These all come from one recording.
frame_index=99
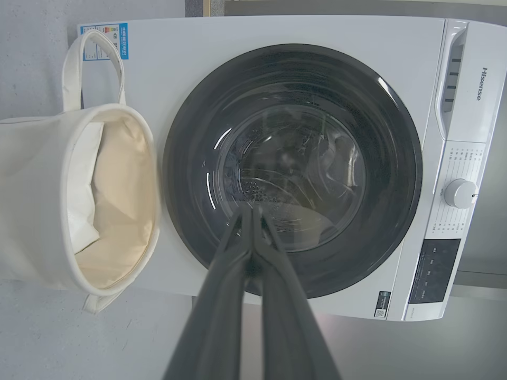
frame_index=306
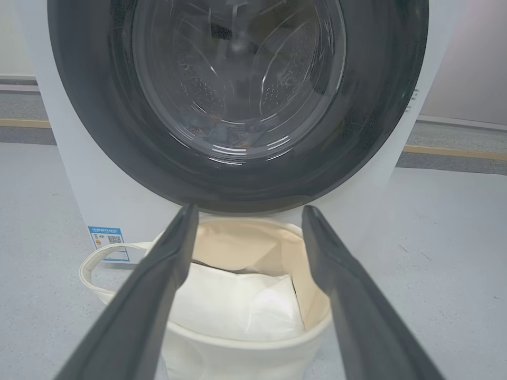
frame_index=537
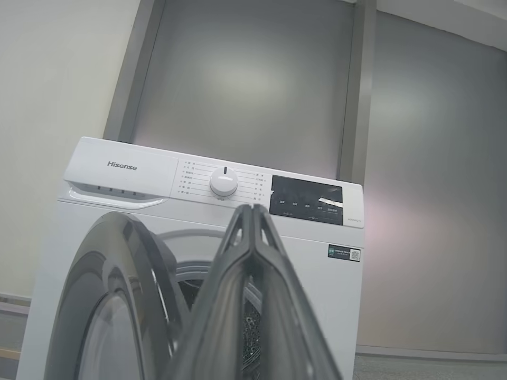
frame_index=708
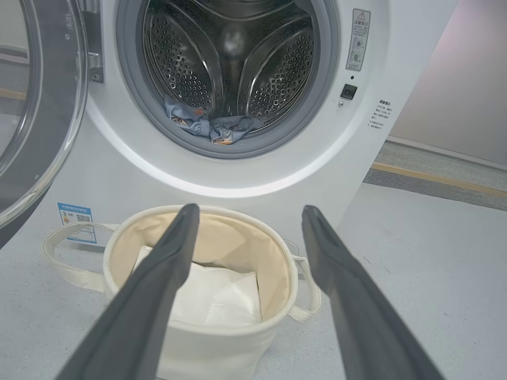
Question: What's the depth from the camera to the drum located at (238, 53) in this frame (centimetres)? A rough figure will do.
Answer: Roughly 70 cm.

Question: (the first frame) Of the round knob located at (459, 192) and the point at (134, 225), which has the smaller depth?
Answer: The round knob located at (459, 192).

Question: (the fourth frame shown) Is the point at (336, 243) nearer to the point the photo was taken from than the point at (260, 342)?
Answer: Yes.

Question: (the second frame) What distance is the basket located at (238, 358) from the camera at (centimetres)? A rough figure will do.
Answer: Roughly 33 cm.

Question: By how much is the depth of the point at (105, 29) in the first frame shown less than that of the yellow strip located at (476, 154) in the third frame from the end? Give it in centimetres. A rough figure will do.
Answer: 66 cm.

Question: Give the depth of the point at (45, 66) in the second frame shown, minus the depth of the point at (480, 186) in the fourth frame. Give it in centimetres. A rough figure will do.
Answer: -91 cm.

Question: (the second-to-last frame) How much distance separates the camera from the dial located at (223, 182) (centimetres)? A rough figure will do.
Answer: Roughly 48 cm.

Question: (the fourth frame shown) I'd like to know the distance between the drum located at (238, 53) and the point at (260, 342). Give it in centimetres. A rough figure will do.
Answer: Roughly 68 cm.

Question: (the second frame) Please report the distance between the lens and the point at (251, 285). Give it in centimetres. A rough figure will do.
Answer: Roughly 54 cm.

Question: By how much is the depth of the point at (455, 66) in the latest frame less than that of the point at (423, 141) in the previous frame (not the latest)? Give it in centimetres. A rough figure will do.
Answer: 24 cm.

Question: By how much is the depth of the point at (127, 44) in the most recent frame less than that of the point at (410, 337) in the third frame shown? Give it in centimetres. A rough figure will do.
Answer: 106 cm.

